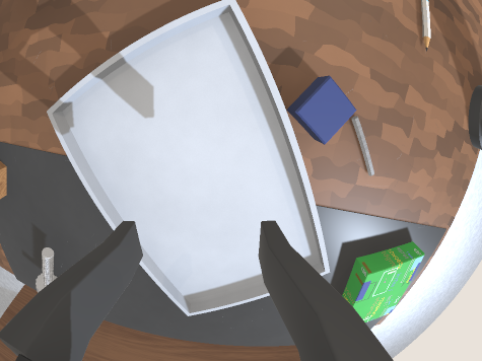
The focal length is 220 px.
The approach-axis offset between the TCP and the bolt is 4.9 centimeters.
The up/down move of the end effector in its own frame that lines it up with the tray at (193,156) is 2.8 centimeters up.
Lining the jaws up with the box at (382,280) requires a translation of 19.3 centimeters right and 10.5 centimeters down.
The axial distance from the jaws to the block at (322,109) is 4.6 centimeters.
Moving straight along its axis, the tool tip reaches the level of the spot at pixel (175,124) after 6.5 centimeters.
